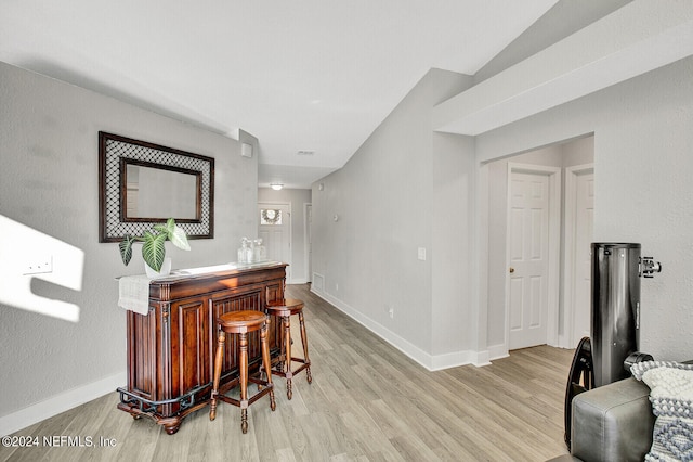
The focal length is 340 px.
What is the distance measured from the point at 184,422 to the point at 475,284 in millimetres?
2765

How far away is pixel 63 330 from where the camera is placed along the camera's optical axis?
2.46 meters

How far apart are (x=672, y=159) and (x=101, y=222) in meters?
3.82

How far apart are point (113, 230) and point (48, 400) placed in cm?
125

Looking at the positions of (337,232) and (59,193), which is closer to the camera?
(59,193)

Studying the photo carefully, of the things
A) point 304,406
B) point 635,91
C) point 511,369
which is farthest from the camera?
point 511,369

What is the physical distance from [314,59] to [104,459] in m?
3.16

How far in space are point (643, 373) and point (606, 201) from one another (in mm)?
1216

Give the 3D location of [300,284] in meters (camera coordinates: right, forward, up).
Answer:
(-1.08, 8.00, -1.26)

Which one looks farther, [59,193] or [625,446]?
[59,193]

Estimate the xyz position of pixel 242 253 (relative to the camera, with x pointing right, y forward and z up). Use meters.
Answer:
(-0.93, 3.02, -0.20)

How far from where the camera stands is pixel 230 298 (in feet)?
8.66

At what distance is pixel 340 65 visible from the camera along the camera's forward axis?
3.08 meters

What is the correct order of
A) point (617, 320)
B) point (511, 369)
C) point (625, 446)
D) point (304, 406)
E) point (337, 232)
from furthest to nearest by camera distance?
point (337, 232) > point (511, 369) > point (304, 406) > point (617, 320) > point (625, 446)

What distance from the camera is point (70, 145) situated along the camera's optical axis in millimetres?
2480

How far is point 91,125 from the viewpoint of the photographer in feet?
8.51

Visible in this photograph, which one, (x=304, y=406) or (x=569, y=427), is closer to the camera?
(x=569, y=427)

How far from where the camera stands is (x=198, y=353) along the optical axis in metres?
2.39

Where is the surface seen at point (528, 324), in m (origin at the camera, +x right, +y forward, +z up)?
(2.08, 3.88, -1.07)

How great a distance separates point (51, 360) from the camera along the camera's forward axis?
239 centimetres

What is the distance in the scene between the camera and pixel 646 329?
2.02 metres

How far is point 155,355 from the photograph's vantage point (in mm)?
2213

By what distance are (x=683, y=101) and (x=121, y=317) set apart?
4080 millimetres
